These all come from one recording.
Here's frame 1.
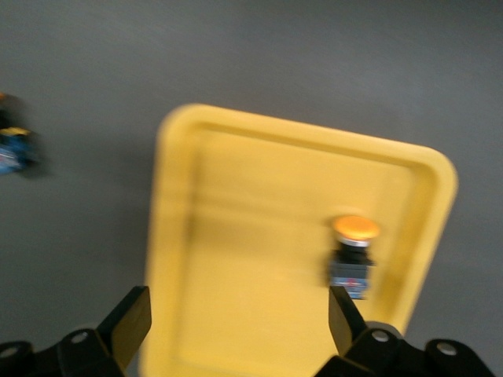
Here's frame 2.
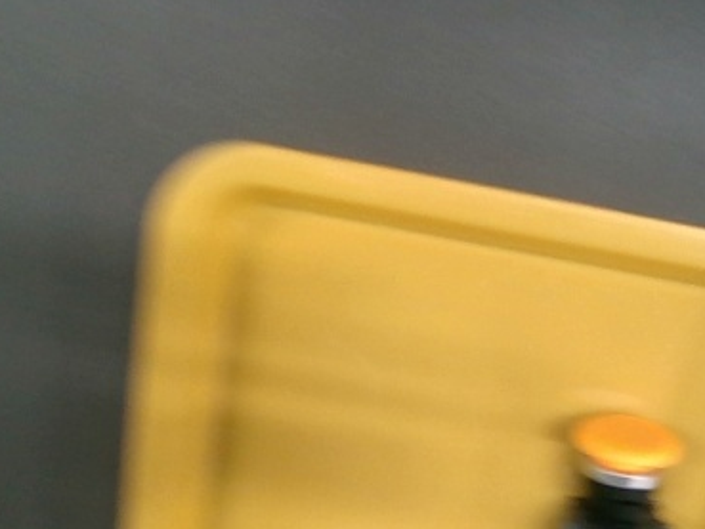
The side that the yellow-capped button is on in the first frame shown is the right.
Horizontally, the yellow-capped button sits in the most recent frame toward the right.
